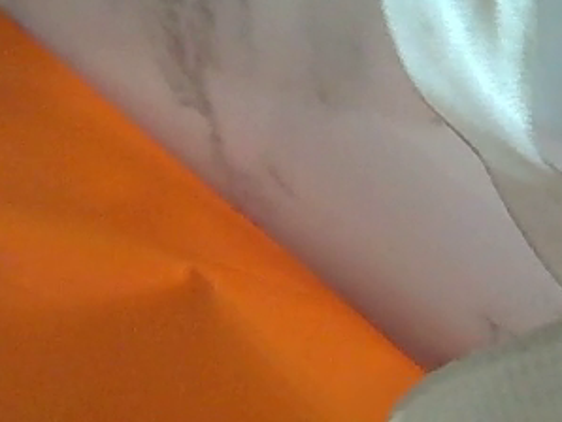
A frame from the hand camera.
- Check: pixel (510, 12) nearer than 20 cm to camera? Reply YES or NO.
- YES
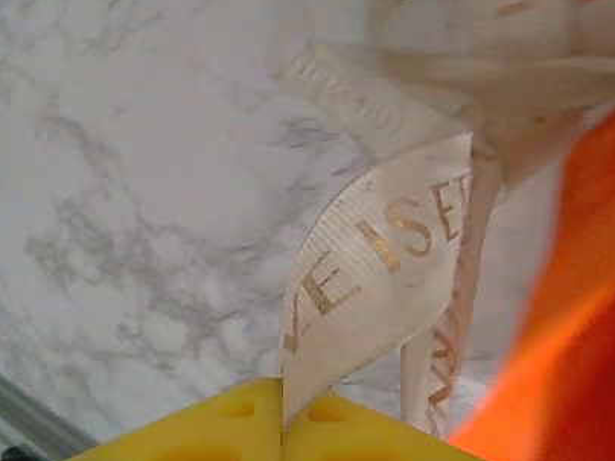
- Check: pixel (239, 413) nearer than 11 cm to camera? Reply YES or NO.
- YES
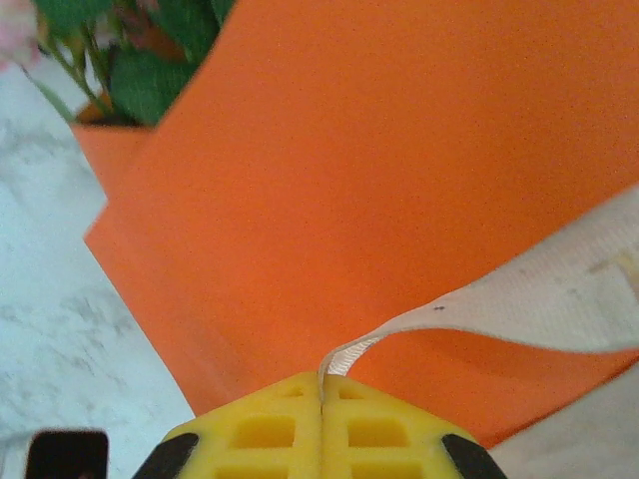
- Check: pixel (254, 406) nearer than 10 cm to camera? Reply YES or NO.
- YES
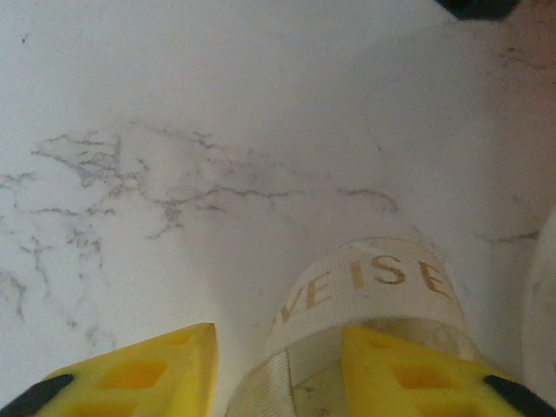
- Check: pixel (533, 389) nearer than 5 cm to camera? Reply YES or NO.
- NO
